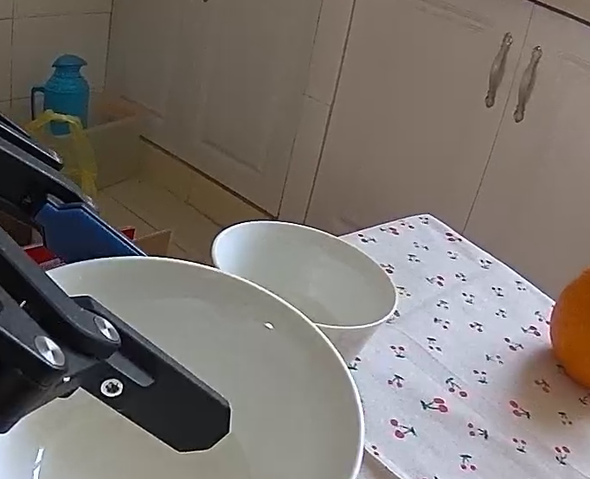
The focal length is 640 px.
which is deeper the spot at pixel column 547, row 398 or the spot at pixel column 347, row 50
The spot at pixel column 347, row 50
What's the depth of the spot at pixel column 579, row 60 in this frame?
3.3ft
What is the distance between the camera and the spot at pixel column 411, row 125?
4.2ft
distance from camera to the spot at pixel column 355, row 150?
4.5ft
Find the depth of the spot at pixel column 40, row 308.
0.4ft
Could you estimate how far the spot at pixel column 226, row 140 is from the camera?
5.4ft
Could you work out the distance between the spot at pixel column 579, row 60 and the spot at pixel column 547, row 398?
2.6ft
